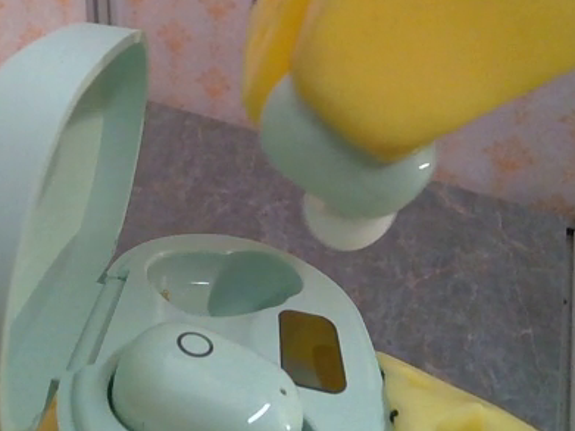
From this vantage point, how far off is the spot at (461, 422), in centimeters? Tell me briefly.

Close to 7.5 centimeters.

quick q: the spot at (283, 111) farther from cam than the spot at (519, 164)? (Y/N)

N

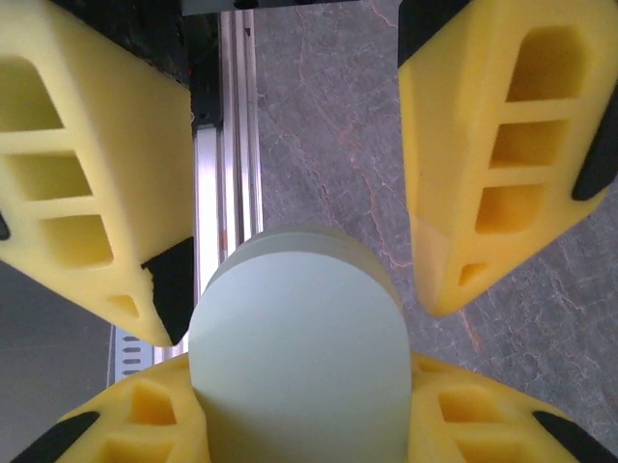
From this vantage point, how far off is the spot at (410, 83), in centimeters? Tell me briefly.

Close to 8.2 centimeters.

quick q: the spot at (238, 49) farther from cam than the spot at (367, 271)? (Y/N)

Y

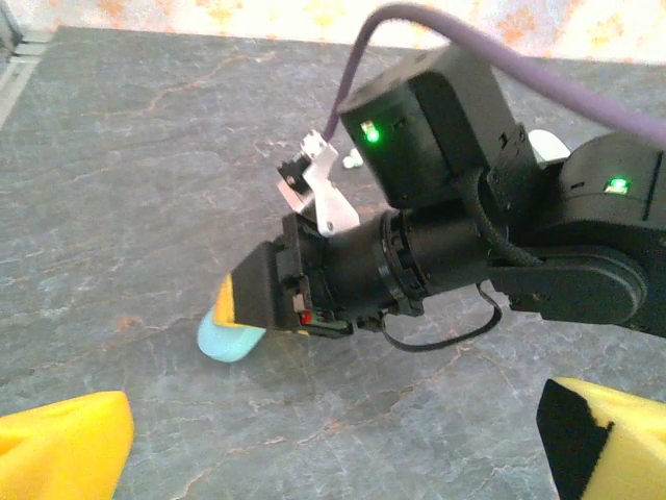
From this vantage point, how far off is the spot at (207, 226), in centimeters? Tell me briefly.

Close to 38.7 centimeters.

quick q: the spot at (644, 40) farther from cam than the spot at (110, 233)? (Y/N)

Y

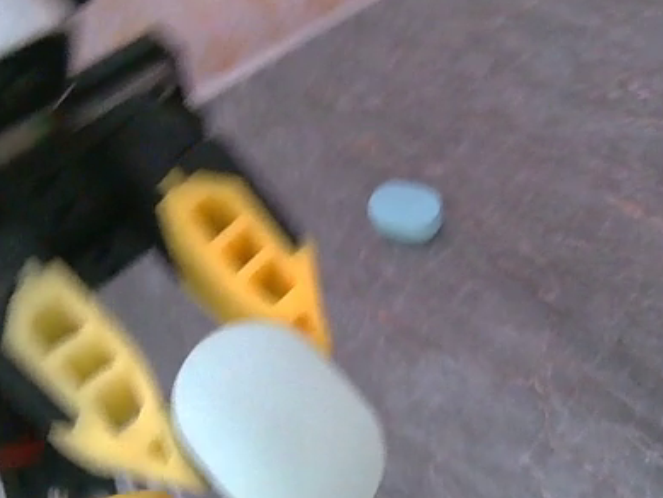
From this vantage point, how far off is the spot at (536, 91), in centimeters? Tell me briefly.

Close to 58.7 centimeters.

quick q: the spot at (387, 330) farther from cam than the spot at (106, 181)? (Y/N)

Y

